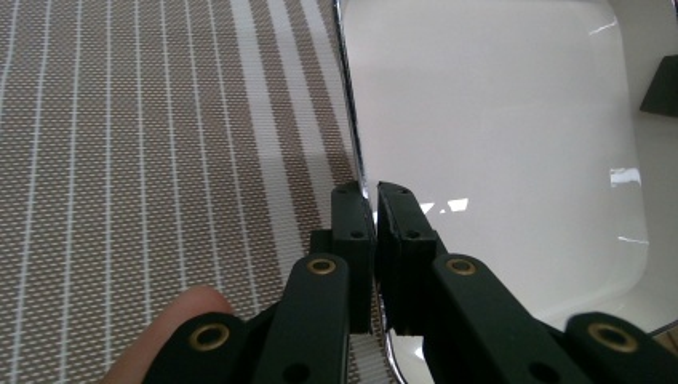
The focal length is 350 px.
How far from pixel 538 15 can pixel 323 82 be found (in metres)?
0.110

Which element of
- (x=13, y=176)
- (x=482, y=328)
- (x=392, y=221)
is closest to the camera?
(x=482, y=328)

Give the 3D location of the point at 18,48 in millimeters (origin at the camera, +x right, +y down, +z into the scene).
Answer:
(-147, -66, 158)

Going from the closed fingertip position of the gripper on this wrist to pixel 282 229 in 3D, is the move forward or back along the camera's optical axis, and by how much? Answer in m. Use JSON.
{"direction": "forward", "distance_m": 0.041}

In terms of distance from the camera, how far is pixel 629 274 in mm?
156

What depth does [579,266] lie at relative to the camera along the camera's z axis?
0.150 metres

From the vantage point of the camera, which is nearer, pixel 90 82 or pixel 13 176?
pixel 13 176

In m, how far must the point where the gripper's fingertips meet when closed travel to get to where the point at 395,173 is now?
0.018

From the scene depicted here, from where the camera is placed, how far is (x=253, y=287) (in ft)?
0.460

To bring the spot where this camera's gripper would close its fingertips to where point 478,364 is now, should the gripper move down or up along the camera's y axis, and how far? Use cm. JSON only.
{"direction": "down", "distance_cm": 1.8}

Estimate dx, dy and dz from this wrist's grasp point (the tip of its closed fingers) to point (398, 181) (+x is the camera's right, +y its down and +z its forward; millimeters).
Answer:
(11, -11, 5)

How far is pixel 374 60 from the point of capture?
0.395 ft

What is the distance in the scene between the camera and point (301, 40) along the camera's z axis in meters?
0.209

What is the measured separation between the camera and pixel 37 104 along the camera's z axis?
147 millimetres

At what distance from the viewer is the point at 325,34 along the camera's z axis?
217mm

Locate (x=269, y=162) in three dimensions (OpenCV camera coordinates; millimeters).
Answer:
(-34, -14, 167)

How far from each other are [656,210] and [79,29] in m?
0.288

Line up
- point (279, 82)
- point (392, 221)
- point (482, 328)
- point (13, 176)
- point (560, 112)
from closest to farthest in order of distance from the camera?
point (482, 328), point (392, 221), point (13, 176), point (560, 112), point (279, 82)

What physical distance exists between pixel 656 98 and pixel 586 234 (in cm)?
6.4

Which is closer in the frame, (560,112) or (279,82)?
(560,112)

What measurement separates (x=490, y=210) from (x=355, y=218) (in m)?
0.075

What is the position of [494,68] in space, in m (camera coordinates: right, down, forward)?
(0.066, -0.053, 0.147)

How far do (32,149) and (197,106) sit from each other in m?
0.067

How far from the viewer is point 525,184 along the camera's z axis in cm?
14.4

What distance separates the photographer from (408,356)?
0.320ft

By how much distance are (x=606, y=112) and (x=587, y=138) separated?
17mm
